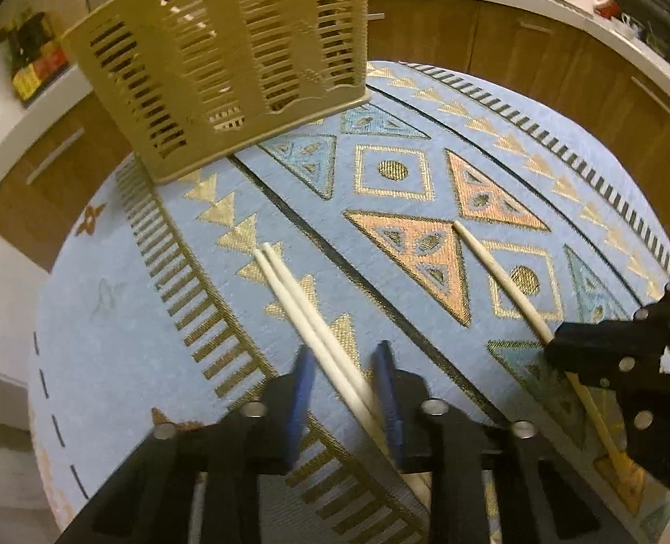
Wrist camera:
1. If you measured straight from the spot at 320,332 to the spot at 131,121 with a ruler, what would you get?
7.1 in
2. How far from the camera would you say the spot at 131,121 is?
5.6 in
3. Between the spot at 510,229 and the spot at 484,52, which is further from where the shot was taken?
The spot at 484,52
4. For the log: distance between the spot at 346,466 and the spot at 510,229?
6.1 in
5. Tell me the distance from the viewpoint to the spot at 456,444.
2.4 in
6. Which is further off, the spot at 320,332 or the spot at 400,116?
The spot at 400,116
7. The spot at 346,466: more than 3.3 in from the lens or not?
Yes
8. How far apart are the spot at 400,116 and the spot at 484,52 in real space, point to point?
20.6 in
